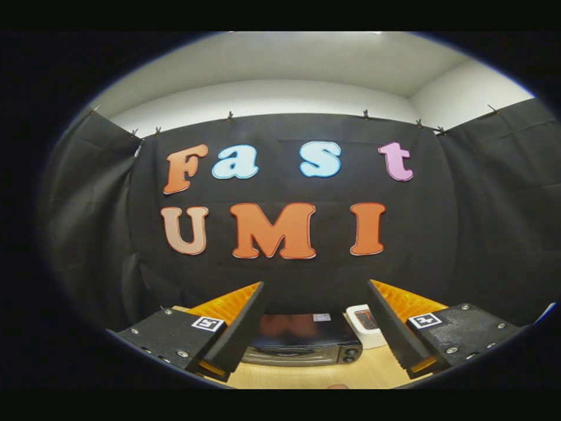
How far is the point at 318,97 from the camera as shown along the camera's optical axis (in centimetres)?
180.9

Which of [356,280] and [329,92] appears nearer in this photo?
[356,280]

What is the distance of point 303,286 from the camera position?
0.869m

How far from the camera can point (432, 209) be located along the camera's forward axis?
34.22 inches

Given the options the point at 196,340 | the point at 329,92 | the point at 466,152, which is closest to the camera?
the point at 196,340

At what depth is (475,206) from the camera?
0.715 m

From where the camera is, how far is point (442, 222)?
0.852 metres

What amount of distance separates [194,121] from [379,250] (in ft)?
7.229

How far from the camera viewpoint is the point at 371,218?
0.883 meters

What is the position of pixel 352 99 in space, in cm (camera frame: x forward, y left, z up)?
(181.5, -77.4, 156.1)

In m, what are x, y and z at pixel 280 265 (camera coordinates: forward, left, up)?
(0.894, 0.008, -0.305)

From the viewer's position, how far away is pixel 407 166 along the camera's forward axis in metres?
0.915

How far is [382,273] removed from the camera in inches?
33.04

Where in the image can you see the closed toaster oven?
(302, 342)

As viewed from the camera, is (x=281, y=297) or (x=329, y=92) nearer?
(x=281, y=297)

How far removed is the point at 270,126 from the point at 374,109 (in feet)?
5.360

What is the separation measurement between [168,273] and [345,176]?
3.962 feet

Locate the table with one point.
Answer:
(311, 377)

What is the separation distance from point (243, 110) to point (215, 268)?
70.16 inches
